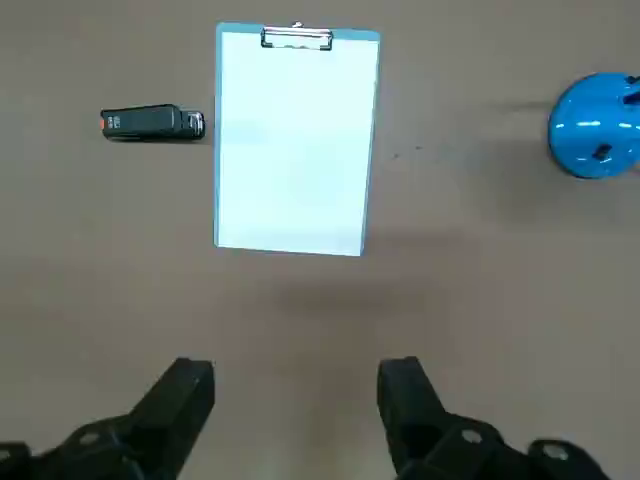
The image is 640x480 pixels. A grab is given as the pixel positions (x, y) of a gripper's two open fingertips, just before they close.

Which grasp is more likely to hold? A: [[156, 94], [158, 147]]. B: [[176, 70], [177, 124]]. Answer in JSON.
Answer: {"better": "A", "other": "finger_hits_object"}

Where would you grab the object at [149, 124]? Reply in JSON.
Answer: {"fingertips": [[145, 100], [149, 144]]}

